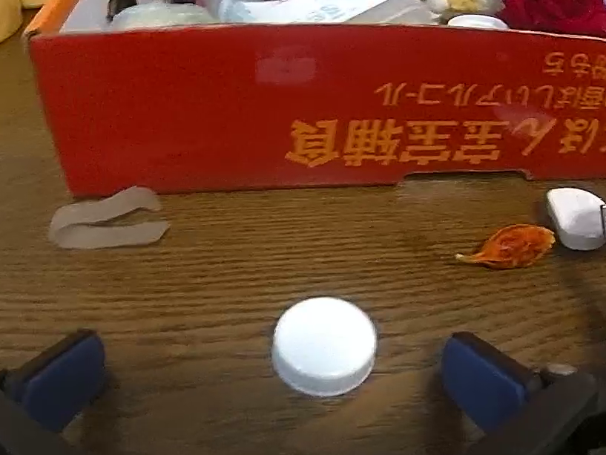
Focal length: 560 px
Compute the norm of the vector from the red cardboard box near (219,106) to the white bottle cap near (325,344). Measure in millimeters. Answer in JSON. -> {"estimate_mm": 87}
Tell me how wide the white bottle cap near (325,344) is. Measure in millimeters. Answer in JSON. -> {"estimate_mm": 29}
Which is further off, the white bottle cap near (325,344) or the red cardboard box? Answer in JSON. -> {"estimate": "red cardboard box"}
